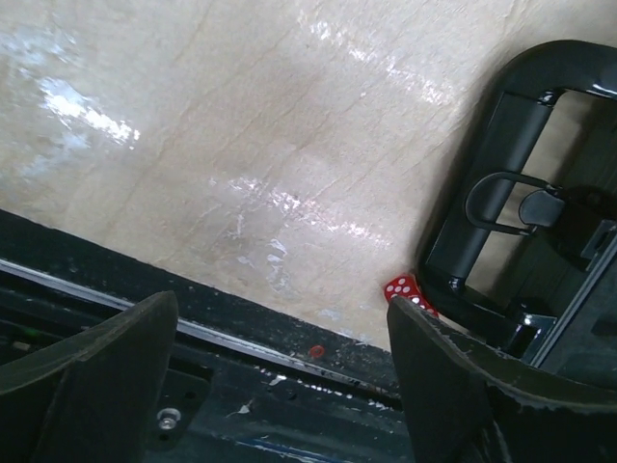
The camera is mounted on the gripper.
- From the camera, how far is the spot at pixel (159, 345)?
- 13 centimeters
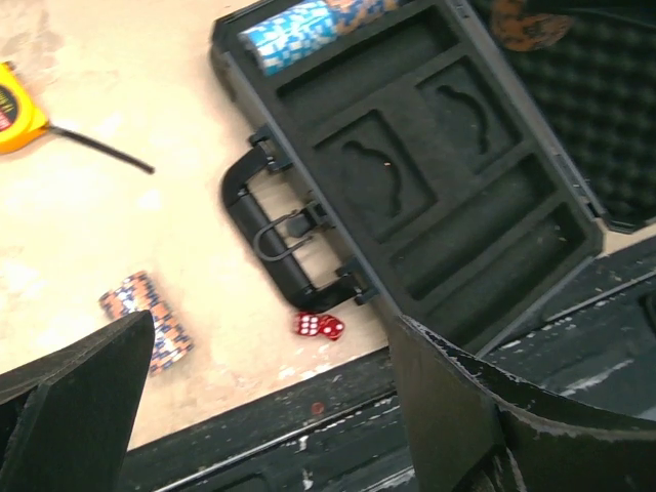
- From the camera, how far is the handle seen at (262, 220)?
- 35 centimeters
